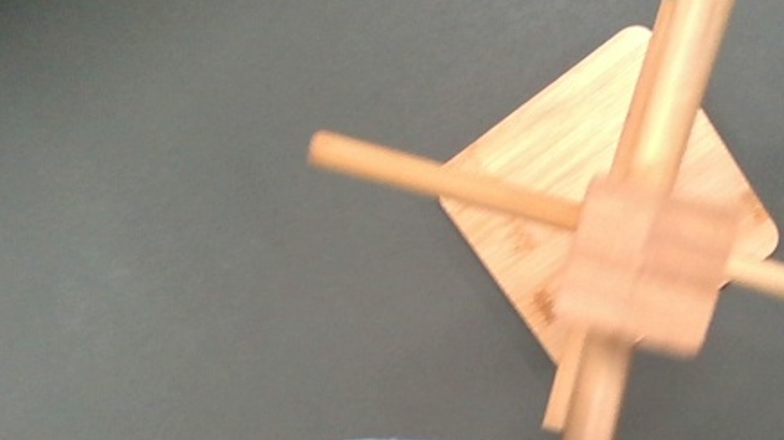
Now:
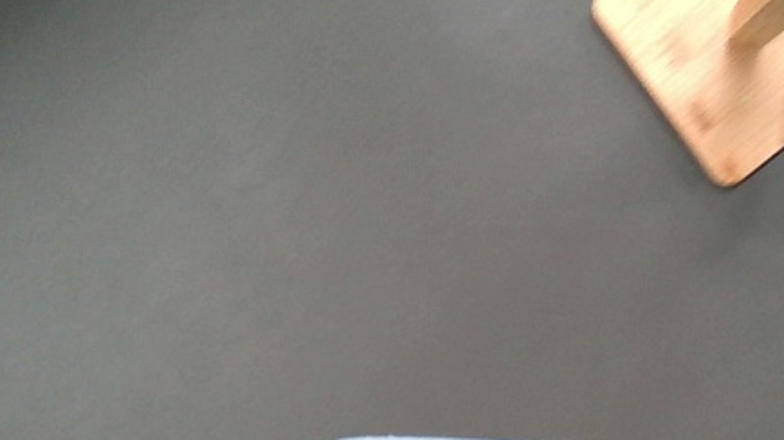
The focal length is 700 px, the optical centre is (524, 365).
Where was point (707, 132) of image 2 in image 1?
[551, 324]
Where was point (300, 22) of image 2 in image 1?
[130, 175]
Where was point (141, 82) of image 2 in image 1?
out of view
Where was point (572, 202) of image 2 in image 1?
[411, 379]
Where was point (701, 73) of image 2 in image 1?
[548, 261]
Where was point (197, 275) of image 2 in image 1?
[28, 418]
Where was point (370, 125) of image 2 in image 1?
[203, 285]
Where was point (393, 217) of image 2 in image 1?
[227, 379]
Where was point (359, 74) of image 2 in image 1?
[191, 233]
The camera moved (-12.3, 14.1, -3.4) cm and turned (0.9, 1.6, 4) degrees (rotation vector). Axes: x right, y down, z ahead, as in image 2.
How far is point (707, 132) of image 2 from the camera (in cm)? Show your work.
Same point in image 1: (551, 324)
Lens distortion: small
Without the rotation = (551, 324) rotated by (-0.9, -1.6, -4) degrees = (529, 334)
Shift in y = 334 - 132 = 202 px
Pixels from centre = 334 - 365 = -31 px
Depth = (focal length * move down - pixels from centre * move ahead) / shift = (700 * 14.1 - (-31) * (-3.4)) / 202 = (9870 - 105.4) / 202 = 9764.6 / 202 = 48.3 cm
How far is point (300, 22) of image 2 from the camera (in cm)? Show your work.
Same point in image 1: (130, 175)
Lens distortion: small
Without the rotation = (130, 175) rotated by (-0.9, -1.6, -4) degrees = (93, 213)
Shift in x = 93 - 300 = -207 px
Pixels from centre = 93 - 524 = -431 px
Depth = (focal length * move right - pixels from centre * move ahead) / shift = (700 * (-12.3) - (-431) * (-3.4)) / (-207) = (-8610 - 1465.4) / (-207) = -10075.4 / (-207) = 48.7 cm
